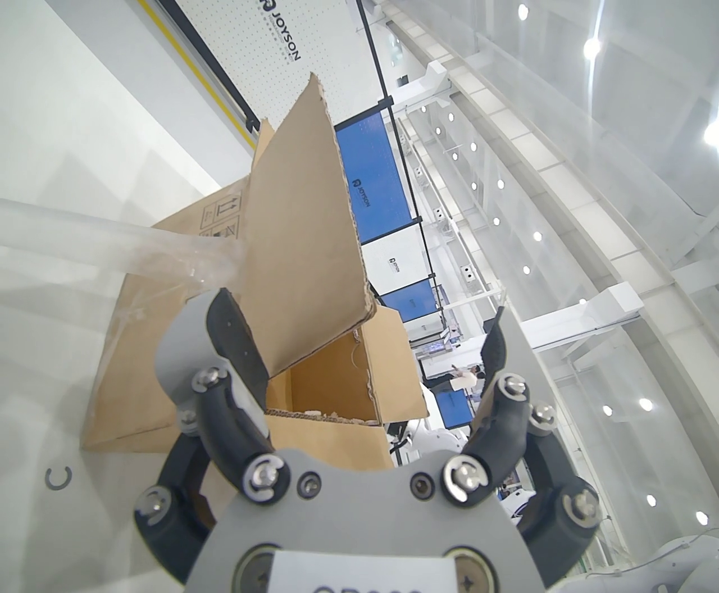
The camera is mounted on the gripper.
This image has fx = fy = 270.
- distance from camera to point column 622, row 282? In m, please. Round it.
- 3.7 meters
- Work out whether point column 642, row 413 or point column 637, row 100 is the more distant one.
- point column 642, row 413
- Nearer to camera: point column 479, row 147, or point column 380, row 218?
- point column 380, row 218
- I'm trying to figure out if point column 606, row 349 or point column 641, row 163 is closer to the camera. Which?
- point column 641, row 163
